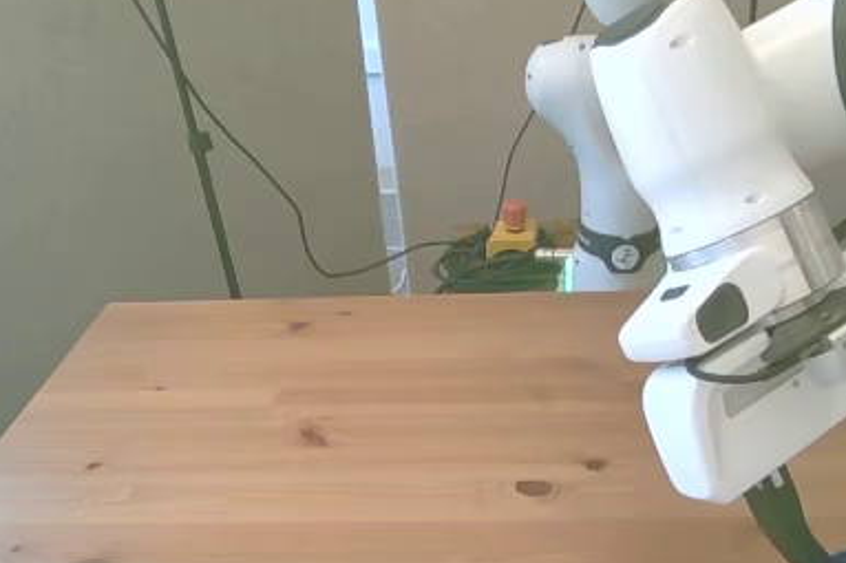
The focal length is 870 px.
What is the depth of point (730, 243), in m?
0.45
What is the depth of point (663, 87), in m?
0.44
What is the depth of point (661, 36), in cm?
43.7
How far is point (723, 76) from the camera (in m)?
0.44
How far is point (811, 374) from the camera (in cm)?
48.0
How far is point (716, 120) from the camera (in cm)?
43.7
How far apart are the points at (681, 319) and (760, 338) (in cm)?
4.6
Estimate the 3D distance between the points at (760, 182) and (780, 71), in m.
0.09
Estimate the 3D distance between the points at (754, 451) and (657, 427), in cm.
5.2
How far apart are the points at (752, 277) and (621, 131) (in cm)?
10.4
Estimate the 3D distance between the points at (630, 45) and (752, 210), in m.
0.10
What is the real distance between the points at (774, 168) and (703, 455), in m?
0.15
